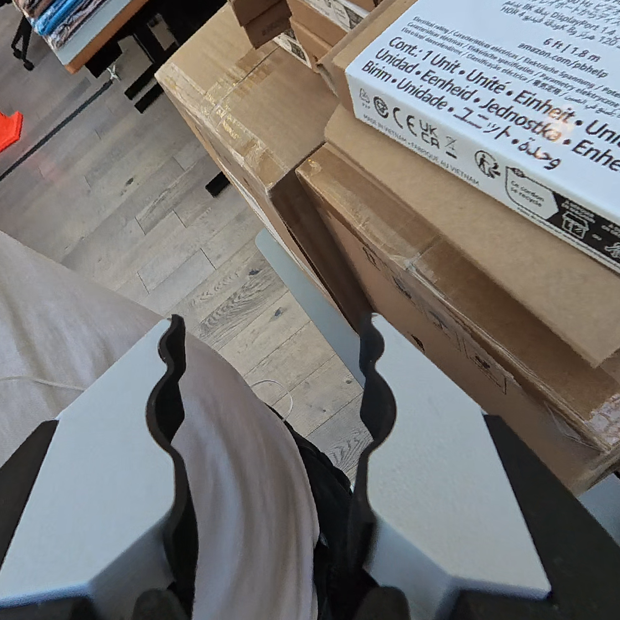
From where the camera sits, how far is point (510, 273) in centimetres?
15.0

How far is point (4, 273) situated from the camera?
0.759 feet

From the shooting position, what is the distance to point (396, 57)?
0.171m

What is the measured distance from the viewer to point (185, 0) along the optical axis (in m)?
1.586

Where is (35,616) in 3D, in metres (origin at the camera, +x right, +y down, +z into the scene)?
(-0.036, 0.040, 0.052)

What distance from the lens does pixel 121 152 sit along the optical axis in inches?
100.90

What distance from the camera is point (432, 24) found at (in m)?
0.172

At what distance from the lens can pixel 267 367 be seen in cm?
154.8

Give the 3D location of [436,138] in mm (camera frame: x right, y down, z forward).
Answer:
(41, -55, 158)

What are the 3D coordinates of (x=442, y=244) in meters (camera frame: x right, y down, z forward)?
(0.079, -0.038, 0.287)

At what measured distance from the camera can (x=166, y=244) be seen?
2.048 meters

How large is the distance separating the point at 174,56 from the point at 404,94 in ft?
1.553

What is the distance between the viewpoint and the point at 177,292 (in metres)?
1.886
